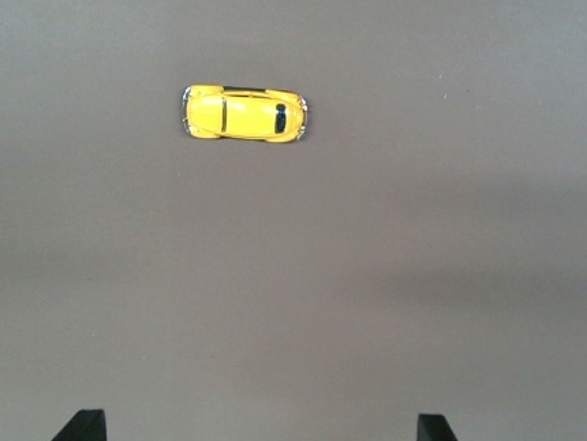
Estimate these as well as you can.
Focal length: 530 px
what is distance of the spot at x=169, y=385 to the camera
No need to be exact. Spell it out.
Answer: fifty-eight centimetres
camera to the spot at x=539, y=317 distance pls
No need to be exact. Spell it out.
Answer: fifty-four centimetres
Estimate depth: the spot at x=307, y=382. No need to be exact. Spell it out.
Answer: fifty-seven centimetres
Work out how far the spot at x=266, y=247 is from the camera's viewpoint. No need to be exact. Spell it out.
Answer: fifty-three centimetres
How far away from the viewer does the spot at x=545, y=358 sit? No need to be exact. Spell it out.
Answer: fifty-six centimetres
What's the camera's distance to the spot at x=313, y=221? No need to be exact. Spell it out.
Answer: fifty-two centimetres
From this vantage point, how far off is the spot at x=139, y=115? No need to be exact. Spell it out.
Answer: fifty centimetres
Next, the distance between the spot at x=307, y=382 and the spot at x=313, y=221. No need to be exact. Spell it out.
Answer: eighteen centimetres
